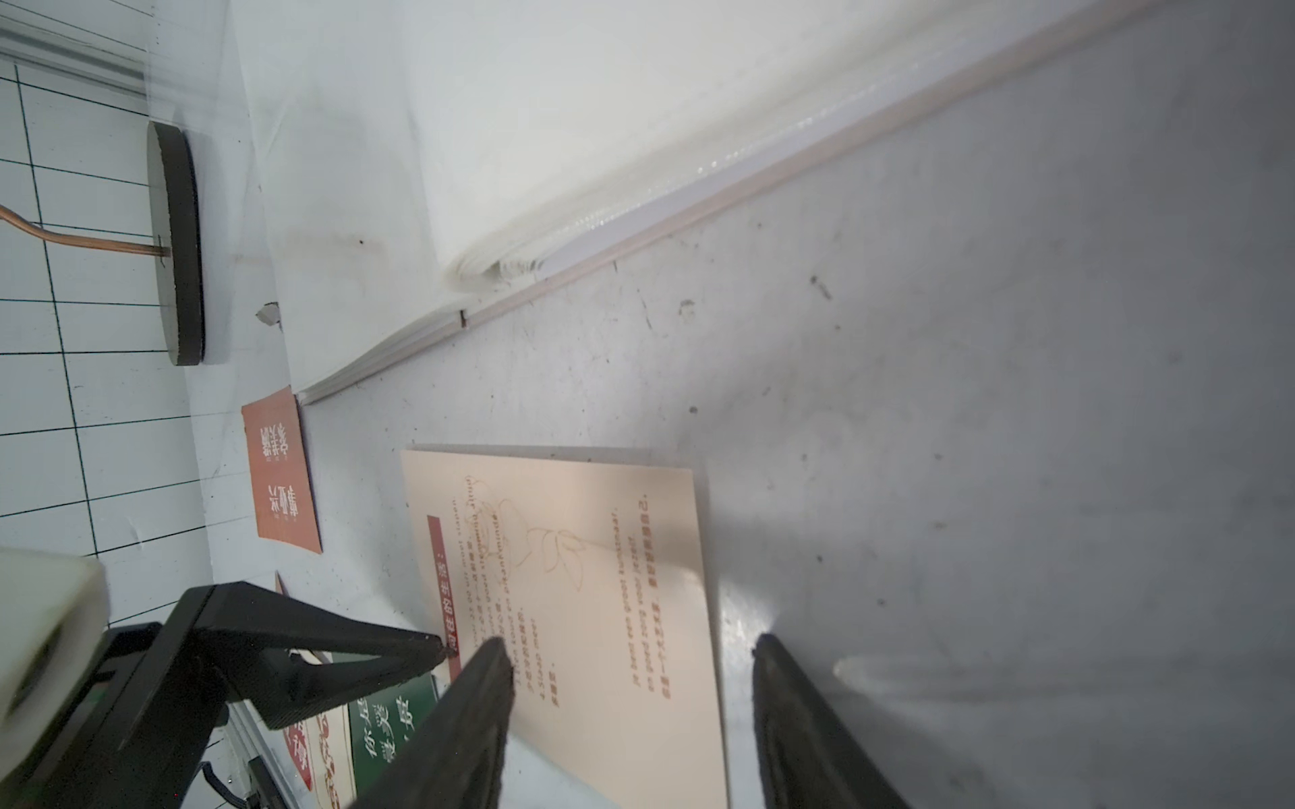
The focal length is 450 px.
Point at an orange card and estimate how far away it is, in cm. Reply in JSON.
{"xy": [272, 423], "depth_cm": 32.5}
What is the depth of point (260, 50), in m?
0.230
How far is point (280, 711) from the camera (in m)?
0.177
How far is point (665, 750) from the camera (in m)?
0.116
